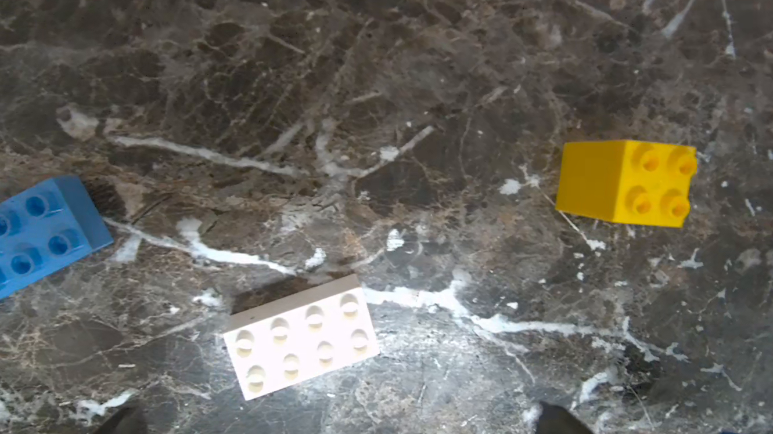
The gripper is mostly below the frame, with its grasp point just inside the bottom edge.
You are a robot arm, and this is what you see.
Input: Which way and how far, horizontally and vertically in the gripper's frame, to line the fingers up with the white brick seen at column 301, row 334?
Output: In the end effector's frame, pointing the fingers straight at the white brick seen at column 301, row 334 calls for a shift of 17 millimetres left and 36 millimetres down.
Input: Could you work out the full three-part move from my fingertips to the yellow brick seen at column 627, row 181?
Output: Approximately 116 millimetres right, 27 millimetres up and 83 millimetres forward.
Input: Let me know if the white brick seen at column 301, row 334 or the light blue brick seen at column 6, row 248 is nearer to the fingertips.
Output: The white brick is nearer.
